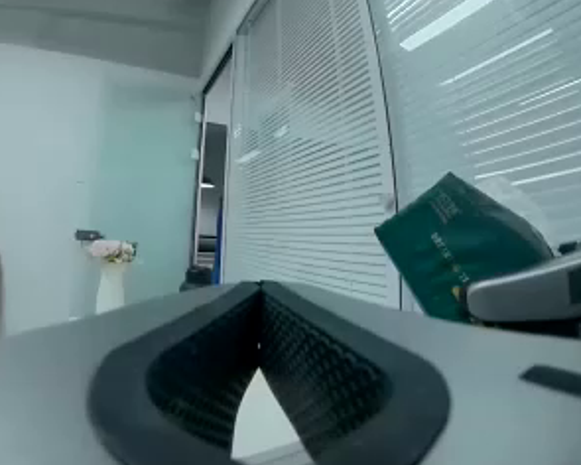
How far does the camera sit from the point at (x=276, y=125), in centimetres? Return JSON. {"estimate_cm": 118.9}
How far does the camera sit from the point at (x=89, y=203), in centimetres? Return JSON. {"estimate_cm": 204.4}
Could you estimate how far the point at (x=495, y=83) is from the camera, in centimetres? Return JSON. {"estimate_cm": 42.9}
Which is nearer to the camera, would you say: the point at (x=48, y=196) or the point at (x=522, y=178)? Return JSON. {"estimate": "point at (x=522, y=178)"}
